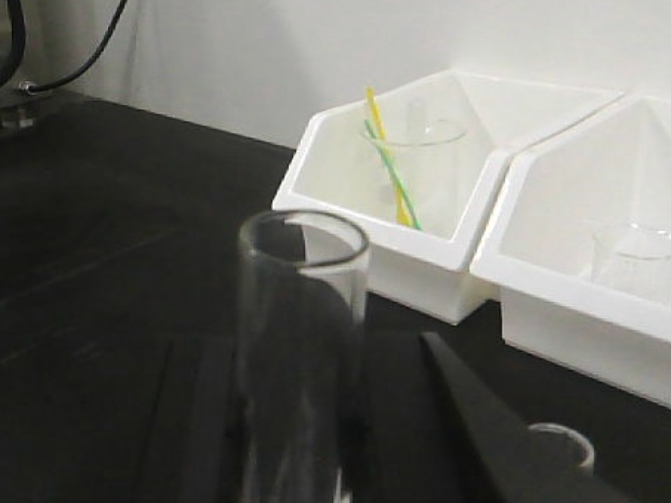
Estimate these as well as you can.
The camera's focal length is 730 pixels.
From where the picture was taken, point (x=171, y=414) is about 9.2 centimetres away.
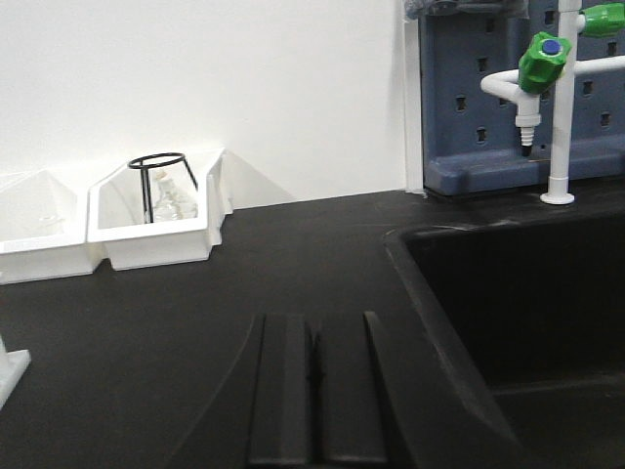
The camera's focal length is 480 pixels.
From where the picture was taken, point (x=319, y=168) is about 86.9 centimetres away.
